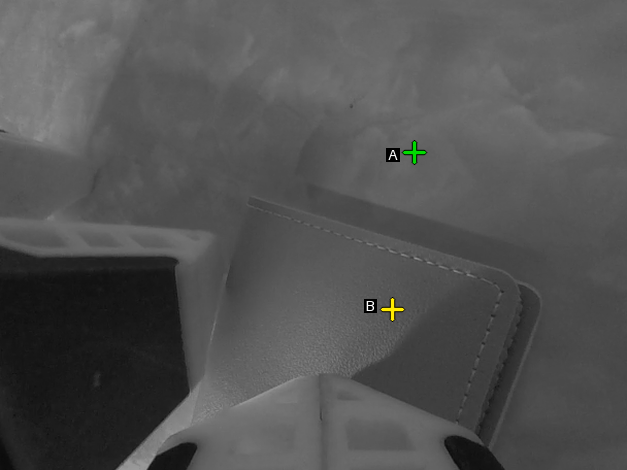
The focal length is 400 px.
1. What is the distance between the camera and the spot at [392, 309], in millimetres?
The depth is 96mm.
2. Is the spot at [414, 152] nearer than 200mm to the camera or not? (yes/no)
yes
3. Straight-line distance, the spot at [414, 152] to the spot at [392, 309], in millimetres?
About 41mm, straight-line.
